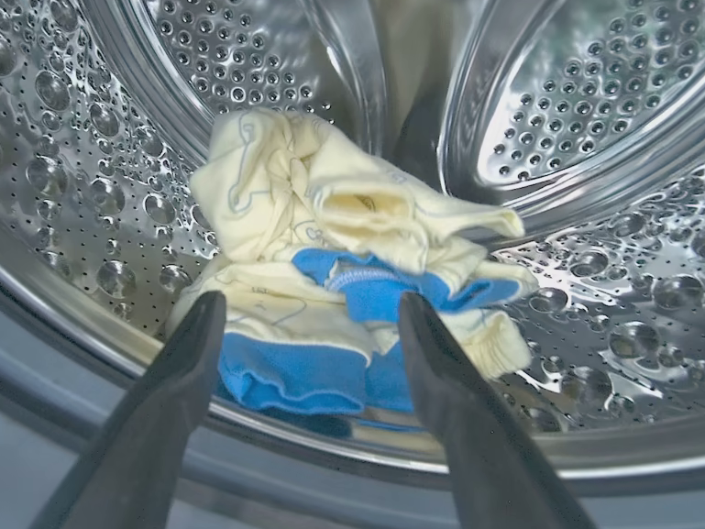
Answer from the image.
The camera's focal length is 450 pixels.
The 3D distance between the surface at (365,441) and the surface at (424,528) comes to 1.3 in.
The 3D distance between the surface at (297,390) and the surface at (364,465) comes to 1.4 in.
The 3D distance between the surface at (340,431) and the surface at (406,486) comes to 1.1 in.
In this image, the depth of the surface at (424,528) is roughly 5.8 in.
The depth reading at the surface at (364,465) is 6.4 in.
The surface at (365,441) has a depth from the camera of 6.7 in.
